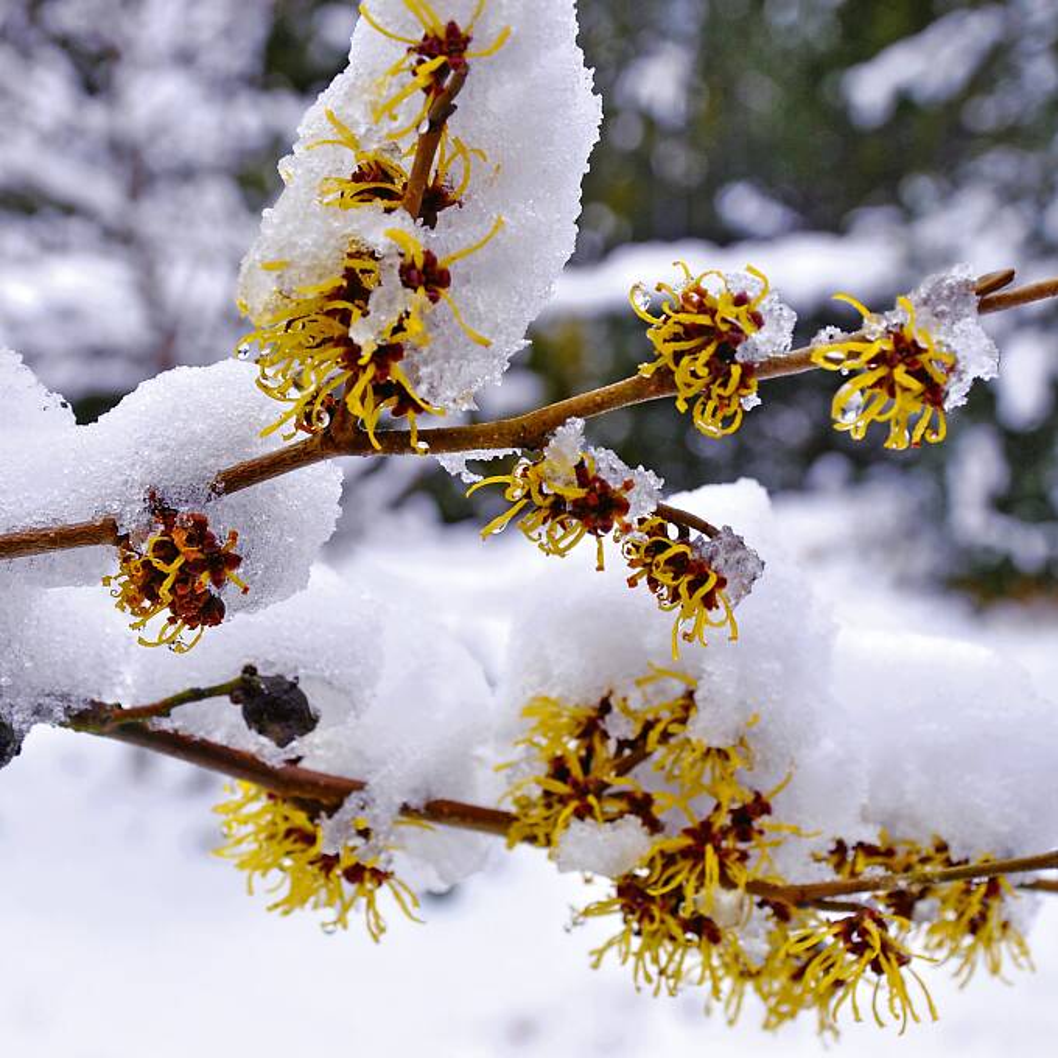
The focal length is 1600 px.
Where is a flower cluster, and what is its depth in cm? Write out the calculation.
Location: (693, 859)
Endpoints: (528, 707), (904, 1021)
Apparent size = sqrt((904 - 528)^2 + (1021 - 707)^2) = 490 px
Real size: about 7.9 cm
Distance = focal length * real size / apparent size = 1600 * 7.9 / 490 = 25.8 cm
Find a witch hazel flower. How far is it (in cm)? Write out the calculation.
Location: (310, 859)
Endpoints: (215, 809), (417, 920)
Apparent size = sqrt((417 - 215)^2 + (920 - 809)^2) = 230 px
Real size: about 3.9 cm
Distance = focal length * real size / apparent size = 1600 * 3.9 / 230 = 27.1 cm
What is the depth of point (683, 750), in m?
0.258
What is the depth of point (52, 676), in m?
0.239
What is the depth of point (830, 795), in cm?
26.2
